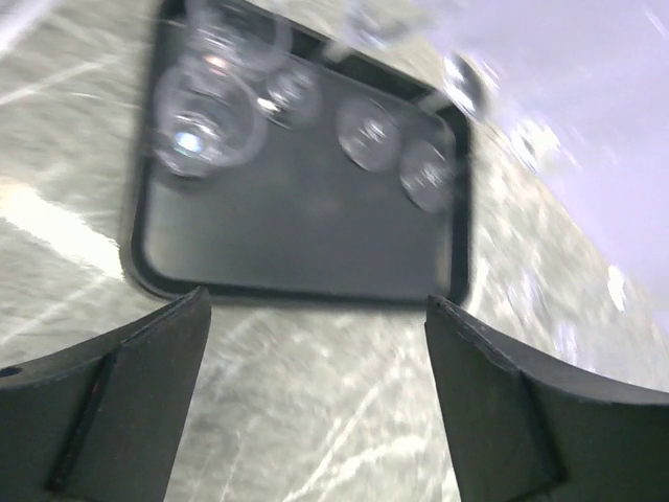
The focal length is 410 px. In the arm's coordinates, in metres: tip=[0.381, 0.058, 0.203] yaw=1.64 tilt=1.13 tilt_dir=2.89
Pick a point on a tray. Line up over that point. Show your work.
Tray: at (294, 225)
Where the gripper would land: (186, 307)
Error right in the image ≈ 0.086 m
Error up in the image ≈ 0.073 m
Image right, in the arm's axes = (cos(yaw), sin(yaw)) = (cos(1.64), sin(1.64)) = (-0.069, 0.998)
Image up, in the arm's axes = (-sin(yaw), cos(yaw)) = (-0.998, -0.069)
Move = error right · image right + error up · image up = 0.086 · (-0.069, 0.998) + 0.073 · (-0.998, -0.069) = (-0.079, 0.081) m
Goal = tip + move = (0.381, 0.058) + (-0.079, 0.081) = (0.302, 0.139) m
Length of the move = √((-0.079)² + 0.081²) = 0.113 m
Lined up before the move (within 0.02 m)? 0.113 ≥ 0.02, so no
